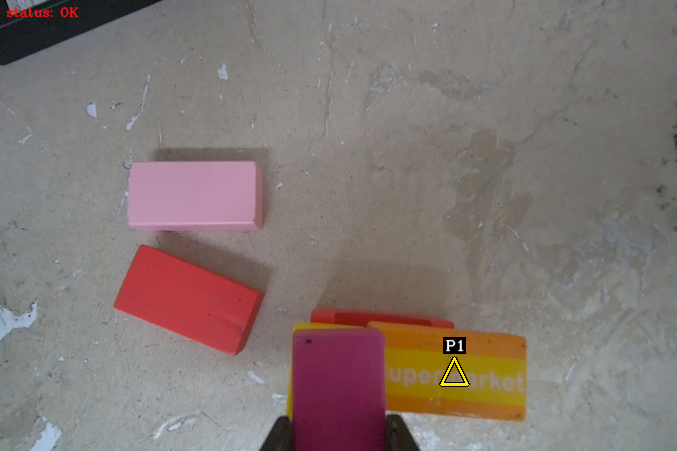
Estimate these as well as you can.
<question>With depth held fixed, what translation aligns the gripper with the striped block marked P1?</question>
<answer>Right 44 millimeters, up 4 millimeters</answer>
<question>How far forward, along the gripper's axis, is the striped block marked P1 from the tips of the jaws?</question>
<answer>~21 millimeters</answer>
